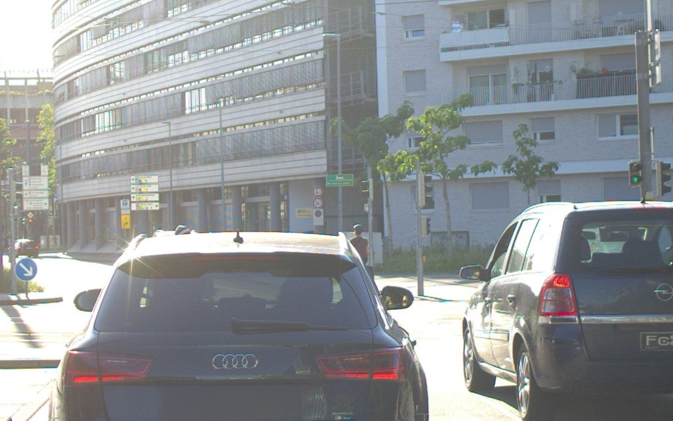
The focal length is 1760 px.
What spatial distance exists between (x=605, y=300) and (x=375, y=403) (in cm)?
453

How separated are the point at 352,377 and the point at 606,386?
4.47m

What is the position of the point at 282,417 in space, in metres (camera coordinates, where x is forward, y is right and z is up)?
(7.52, -0.23, -0.88)

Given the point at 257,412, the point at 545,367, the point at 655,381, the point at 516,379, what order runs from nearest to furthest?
the point at 257,412 → the point at 655,381 → the point at 545,367 → the point at 516,379

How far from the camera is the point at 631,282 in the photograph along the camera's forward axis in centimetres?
1179

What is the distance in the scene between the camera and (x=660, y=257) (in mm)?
11974

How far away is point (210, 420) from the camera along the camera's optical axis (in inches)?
298

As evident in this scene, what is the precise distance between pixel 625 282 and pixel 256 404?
15.9 feet

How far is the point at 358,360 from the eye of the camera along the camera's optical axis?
7.53 metres

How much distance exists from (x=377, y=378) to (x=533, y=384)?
597cm

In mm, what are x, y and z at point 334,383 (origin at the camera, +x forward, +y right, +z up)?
(7549, -7, -740)

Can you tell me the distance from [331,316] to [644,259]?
190 inches

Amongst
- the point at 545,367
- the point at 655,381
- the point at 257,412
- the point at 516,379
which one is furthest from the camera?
the point at 516,379

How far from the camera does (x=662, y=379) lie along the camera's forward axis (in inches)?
461

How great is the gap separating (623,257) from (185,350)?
524 centimetres

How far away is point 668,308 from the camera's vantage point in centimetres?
1176

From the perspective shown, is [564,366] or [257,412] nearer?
[257,412]

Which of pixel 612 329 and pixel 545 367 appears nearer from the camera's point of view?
pixel 612 329

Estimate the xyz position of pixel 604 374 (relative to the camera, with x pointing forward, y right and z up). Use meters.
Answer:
(11.75, 1.79, -1.08)

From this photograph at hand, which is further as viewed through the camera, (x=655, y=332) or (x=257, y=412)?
(x=655, y=332)

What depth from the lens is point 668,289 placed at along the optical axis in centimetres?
1173

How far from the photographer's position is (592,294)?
12.0 metres

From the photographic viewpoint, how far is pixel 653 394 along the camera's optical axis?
38.7ft
